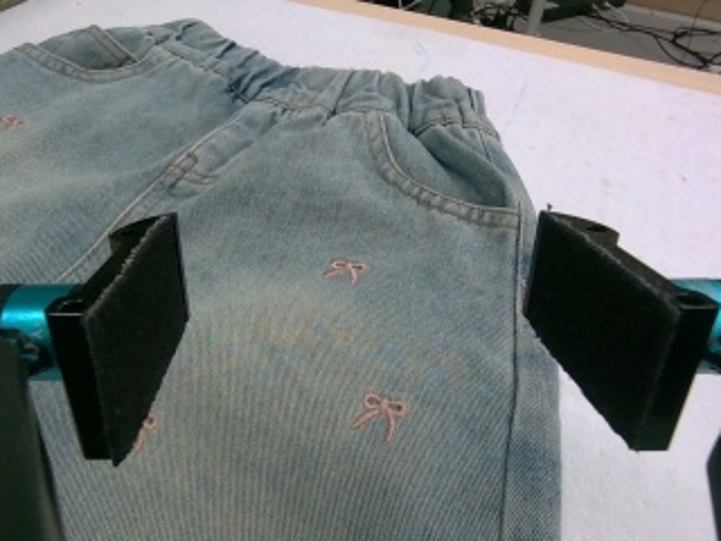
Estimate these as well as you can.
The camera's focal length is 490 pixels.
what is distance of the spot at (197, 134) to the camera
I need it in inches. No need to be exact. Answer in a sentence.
The spot at (197, 134) is at a depth of 10in.
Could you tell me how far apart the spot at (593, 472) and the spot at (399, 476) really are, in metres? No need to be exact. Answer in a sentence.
Measured in 3D, the distance from the spot at (593, 472) to the spot at (399, 476) is 0.07m.
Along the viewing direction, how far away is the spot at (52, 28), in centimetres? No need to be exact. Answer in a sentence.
Along the camera's viewing axis, the spot at (52, 28) is 38cm out.
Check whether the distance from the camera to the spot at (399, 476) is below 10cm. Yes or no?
no
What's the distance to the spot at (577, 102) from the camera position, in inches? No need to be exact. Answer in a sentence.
The distance from the camera to the spot at (577, 102) is 13in.
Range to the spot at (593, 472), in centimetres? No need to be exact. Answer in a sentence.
Measured from the camera, the spot at (593, 472) is 18cm away.
